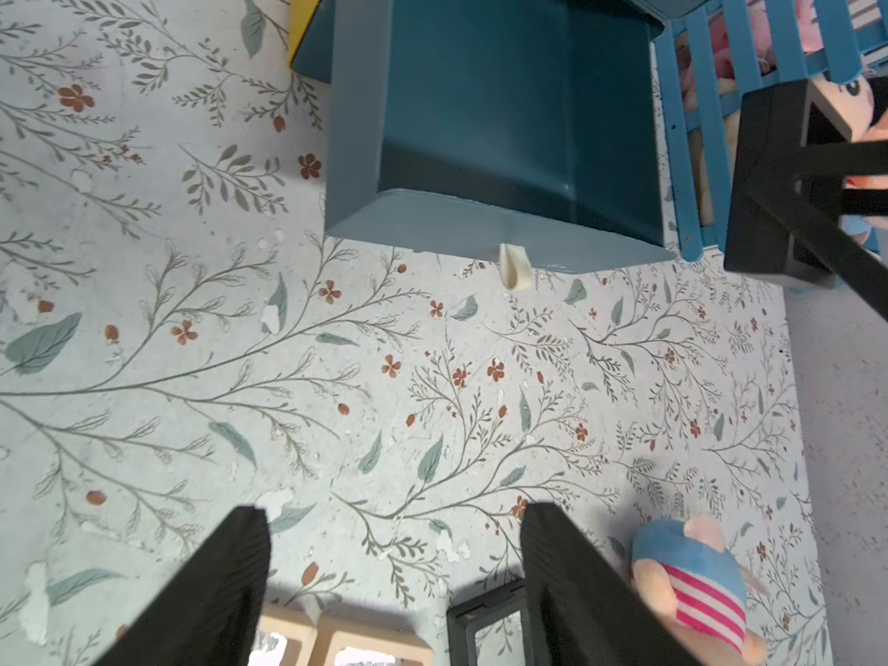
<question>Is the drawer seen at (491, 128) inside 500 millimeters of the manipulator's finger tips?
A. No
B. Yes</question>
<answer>B</answer>
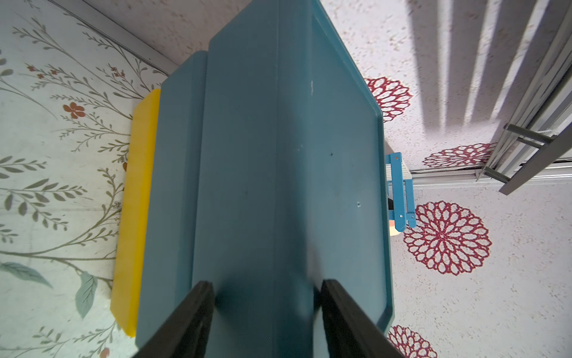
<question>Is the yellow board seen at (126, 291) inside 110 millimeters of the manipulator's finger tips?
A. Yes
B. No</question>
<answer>B</answer>
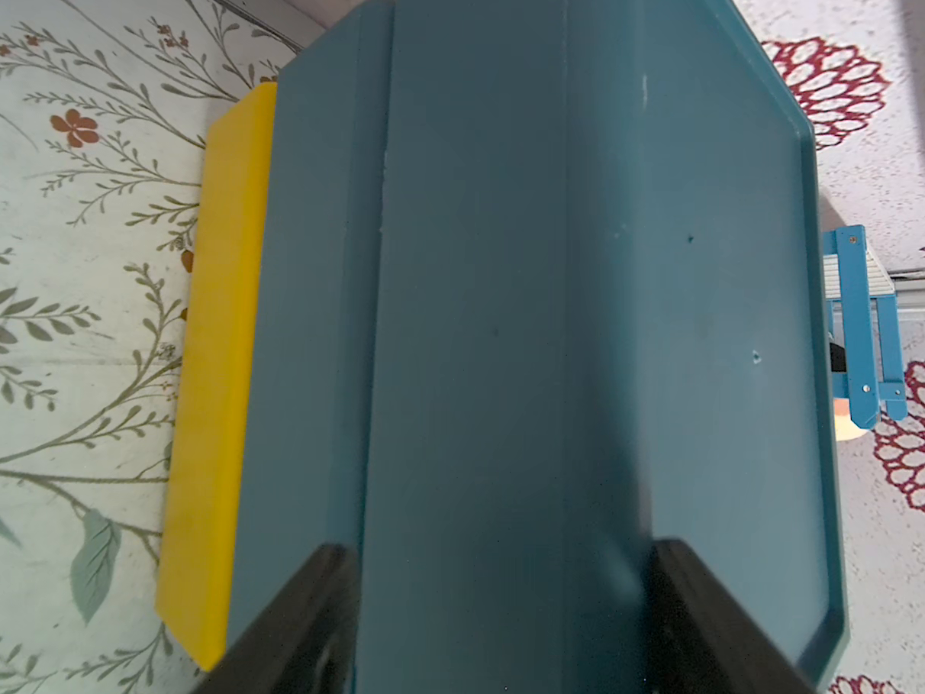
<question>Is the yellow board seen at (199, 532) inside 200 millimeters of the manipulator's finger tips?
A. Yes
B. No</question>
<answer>A</answer>
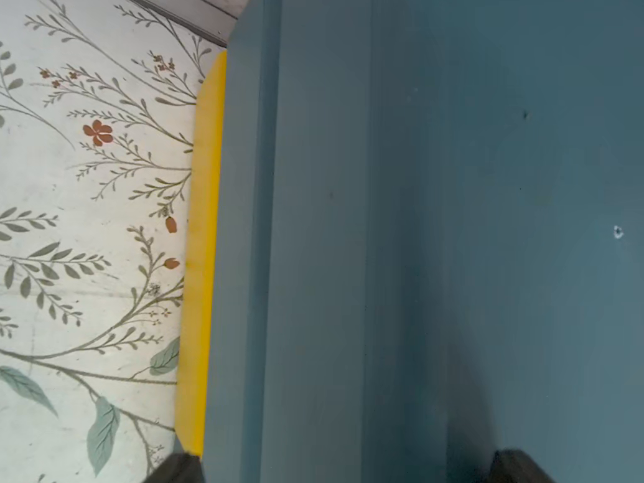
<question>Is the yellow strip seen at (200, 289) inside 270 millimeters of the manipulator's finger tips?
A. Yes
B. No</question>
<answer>A</answer>
